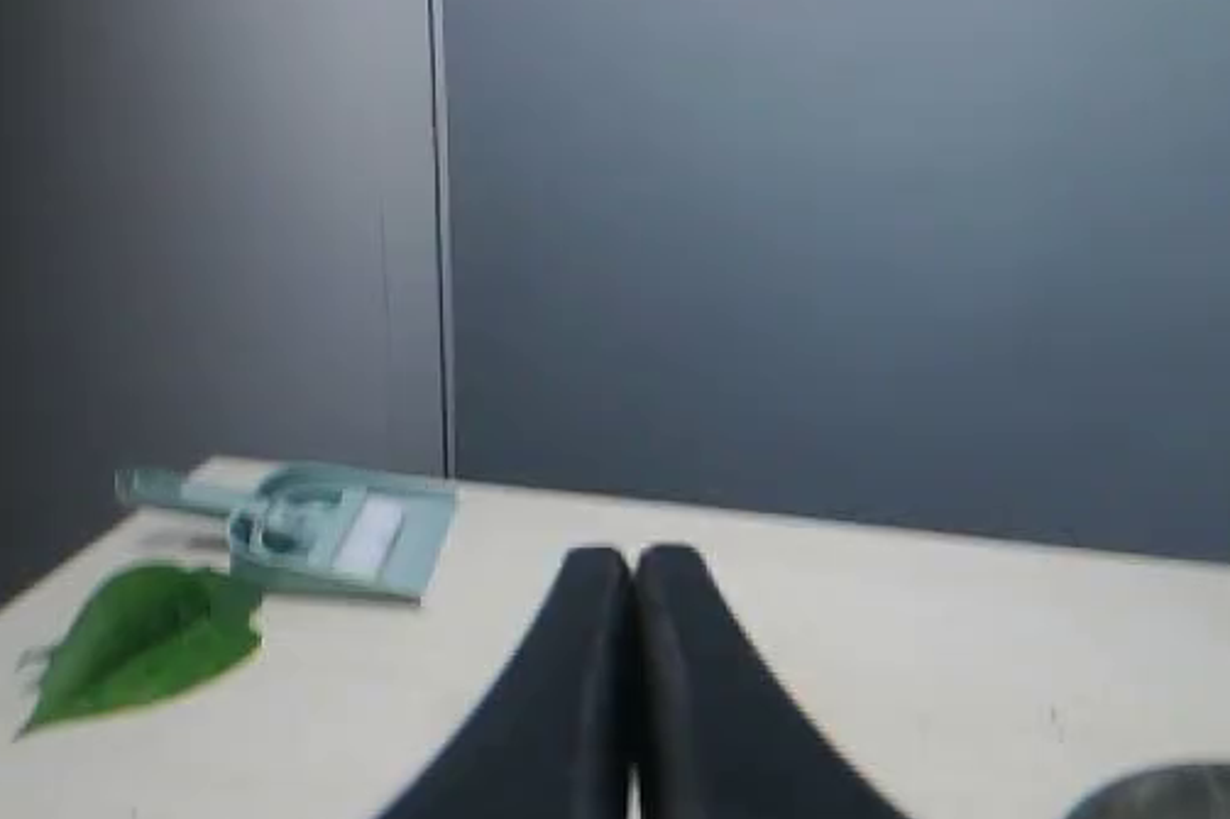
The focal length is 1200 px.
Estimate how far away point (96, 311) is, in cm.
117.5
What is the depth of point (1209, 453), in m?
0.958
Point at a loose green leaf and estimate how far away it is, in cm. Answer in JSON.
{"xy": [143, 644], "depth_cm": 54.6}
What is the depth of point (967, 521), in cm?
102.2
